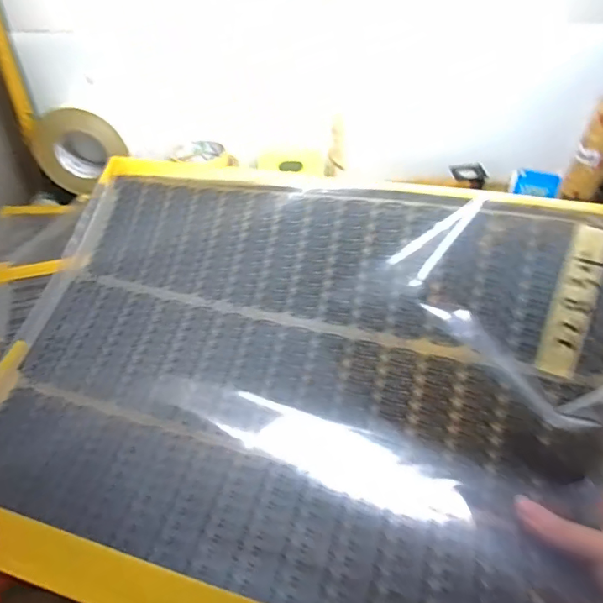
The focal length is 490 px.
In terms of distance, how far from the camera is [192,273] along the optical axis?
443 mm

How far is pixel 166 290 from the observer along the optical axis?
442 millimetres

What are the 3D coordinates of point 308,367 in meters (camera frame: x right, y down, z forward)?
(0.005, 0.053, 0.397)

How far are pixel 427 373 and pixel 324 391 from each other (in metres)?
0.080

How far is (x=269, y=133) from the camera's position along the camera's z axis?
96.6 centimetres

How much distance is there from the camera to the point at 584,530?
307mm

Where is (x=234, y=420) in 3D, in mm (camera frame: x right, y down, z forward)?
(-53, 92, 381)

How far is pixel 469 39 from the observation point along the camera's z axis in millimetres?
850

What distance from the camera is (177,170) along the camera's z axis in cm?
47.7

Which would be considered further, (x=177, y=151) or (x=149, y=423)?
(x=177, y=151)

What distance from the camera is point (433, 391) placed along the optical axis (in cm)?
36.6

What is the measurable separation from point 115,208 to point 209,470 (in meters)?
0.275

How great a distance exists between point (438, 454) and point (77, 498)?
0.858ft

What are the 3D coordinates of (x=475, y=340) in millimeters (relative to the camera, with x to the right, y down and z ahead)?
(120, 27, 350)

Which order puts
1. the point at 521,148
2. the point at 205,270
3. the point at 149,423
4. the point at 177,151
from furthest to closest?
the point at 521,148 → the point at 177,151 → the point at 205,270 → the point at 149,423

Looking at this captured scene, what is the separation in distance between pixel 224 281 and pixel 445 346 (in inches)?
7.65

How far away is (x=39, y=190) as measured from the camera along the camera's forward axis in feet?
2.780

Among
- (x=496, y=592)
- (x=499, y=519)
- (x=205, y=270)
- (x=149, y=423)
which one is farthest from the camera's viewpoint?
(x=205, y=270)

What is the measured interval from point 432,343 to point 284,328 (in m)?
0.119

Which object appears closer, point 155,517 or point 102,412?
point 155,517

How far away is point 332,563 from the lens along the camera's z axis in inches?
12.03

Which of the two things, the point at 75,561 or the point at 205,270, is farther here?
the point at 205,270

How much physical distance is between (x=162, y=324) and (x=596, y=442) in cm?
33.3
